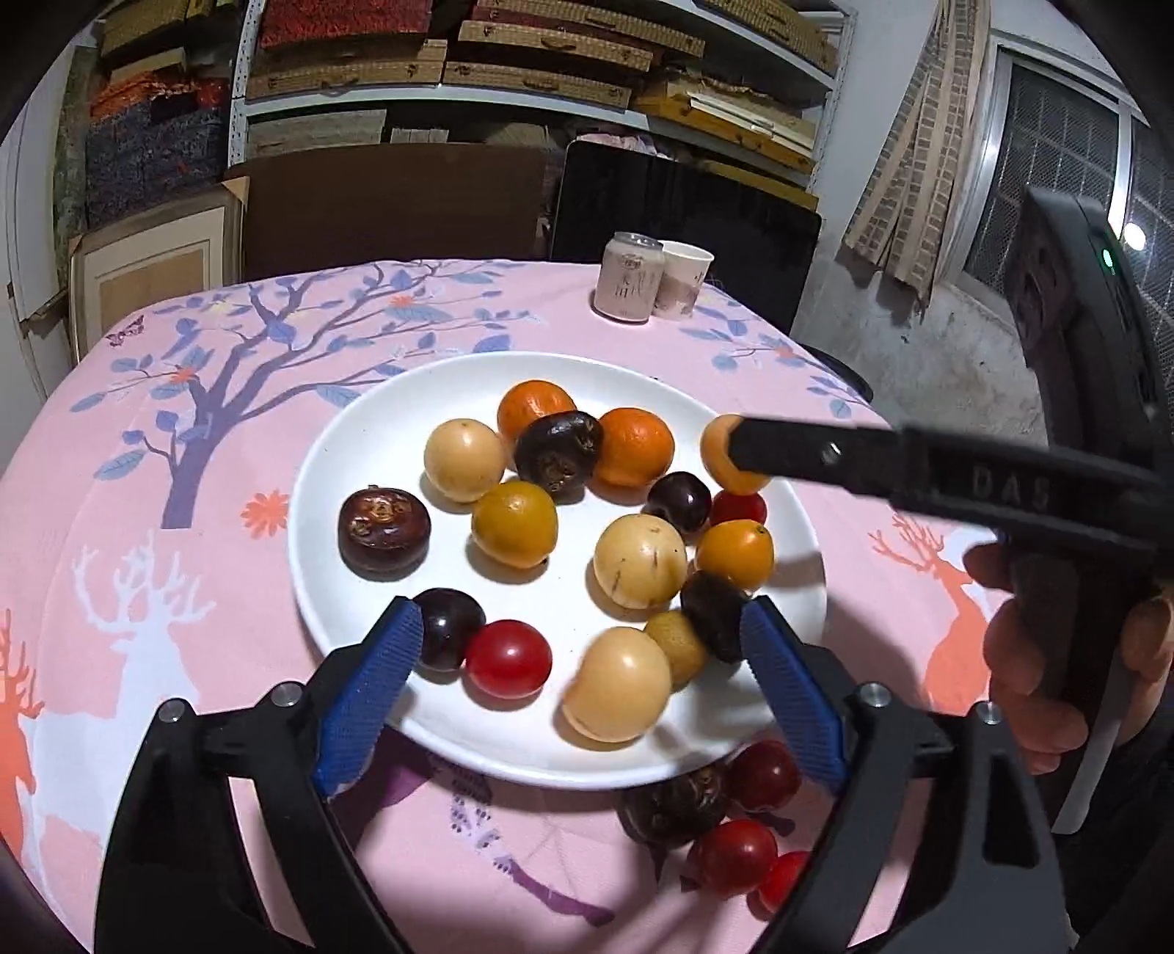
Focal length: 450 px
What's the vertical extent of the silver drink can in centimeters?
In this pose, the height of the silver drink can is 8.3 cm.
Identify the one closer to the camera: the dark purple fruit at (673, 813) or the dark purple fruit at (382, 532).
Between the dark purple fruit at (382, 532) and the dark purple fruit at (673, 813), the nearer to the camera turns out to be the dark purple fruit at (673, 813).
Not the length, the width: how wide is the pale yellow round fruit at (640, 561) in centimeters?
The pale yellow round fruit at (640, 561) is approximately 4.0 cm in width.
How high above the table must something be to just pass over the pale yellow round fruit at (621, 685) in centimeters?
The top of the pale yellow round fruit at (621, 685) is 4.7 cm above the table.
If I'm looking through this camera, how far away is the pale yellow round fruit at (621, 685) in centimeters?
The distance between the lens and the pale yellow round fruit at (621, 685) is 13.0 cm.
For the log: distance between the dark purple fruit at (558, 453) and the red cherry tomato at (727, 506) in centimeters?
Measured point to point, the dark purple fruit at (558, 453) and the red cherry tomato at (727, 506) are 9.0 cm apart.
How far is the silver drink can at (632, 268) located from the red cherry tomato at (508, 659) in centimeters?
The Euclidean distance from the silver drink can at (632, 268) to the red cherry tomato at (508, 659) measures 39.8 cm.
